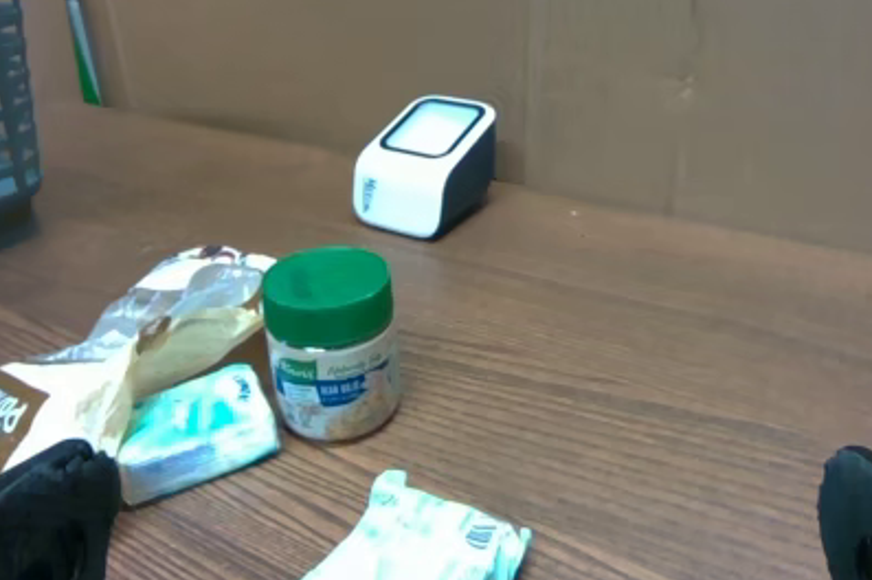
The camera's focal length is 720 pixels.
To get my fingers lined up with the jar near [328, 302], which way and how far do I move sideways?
7.5 cm left
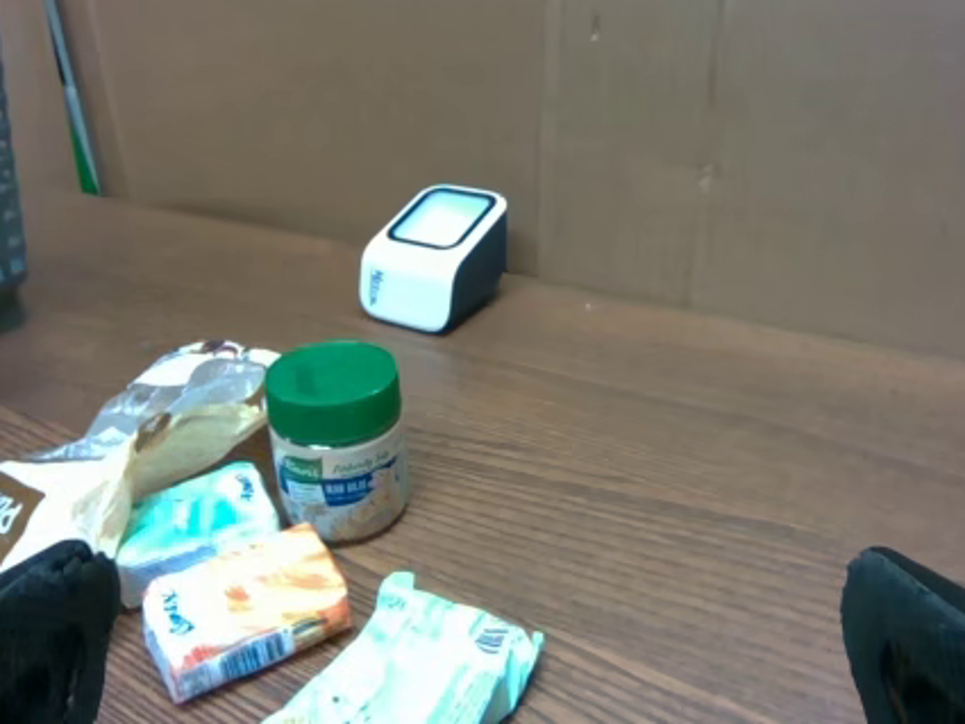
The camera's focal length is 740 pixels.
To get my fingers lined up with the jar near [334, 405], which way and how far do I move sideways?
7.4 cm left
